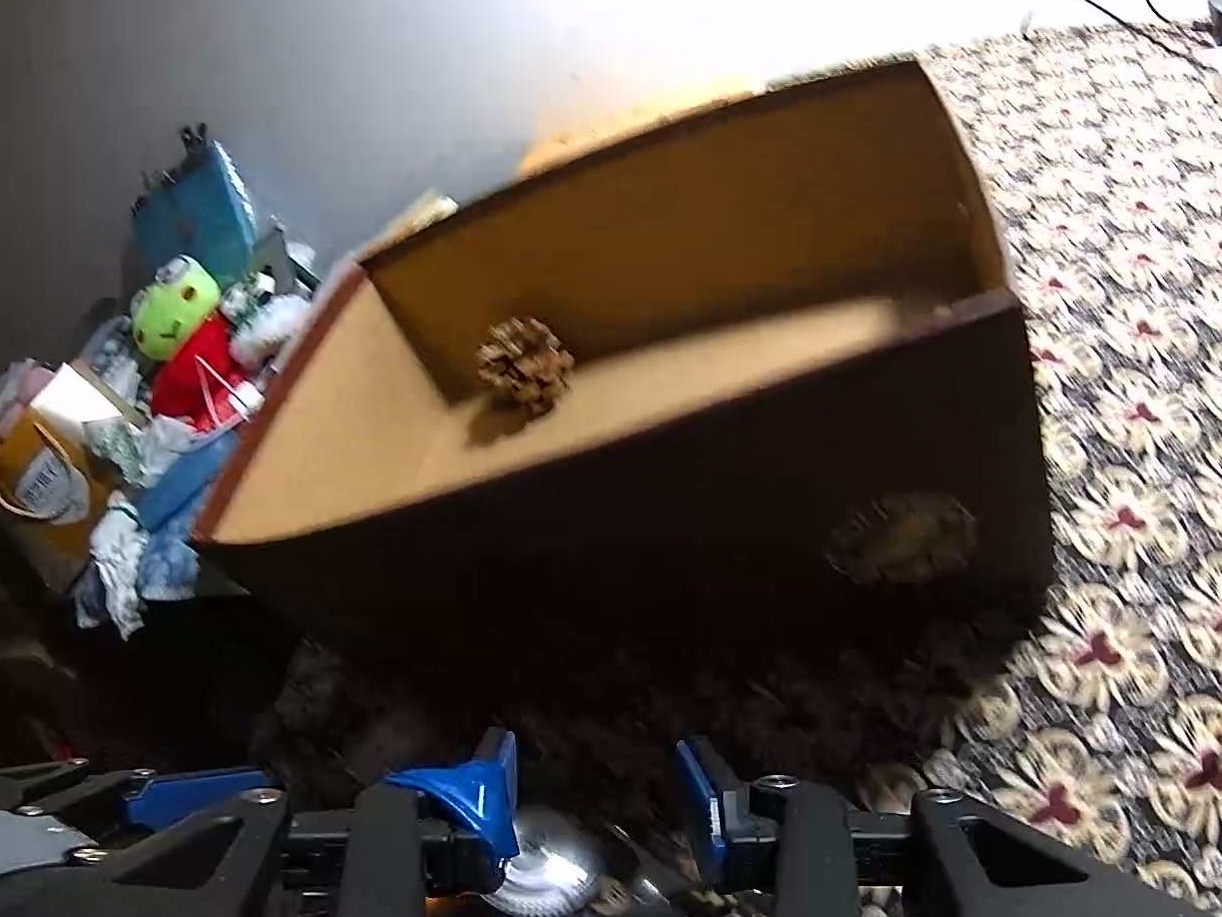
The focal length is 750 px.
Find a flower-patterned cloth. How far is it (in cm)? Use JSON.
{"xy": [1179, 250], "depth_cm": 24.1}
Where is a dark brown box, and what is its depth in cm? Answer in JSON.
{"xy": [797, 421], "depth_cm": 16.0}
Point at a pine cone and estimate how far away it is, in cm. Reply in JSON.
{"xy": [525, 363], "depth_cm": 37.1}
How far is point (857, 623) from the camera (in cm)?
22.9
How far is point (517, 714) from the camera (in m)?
0.276
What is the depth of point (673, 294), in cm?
36.4
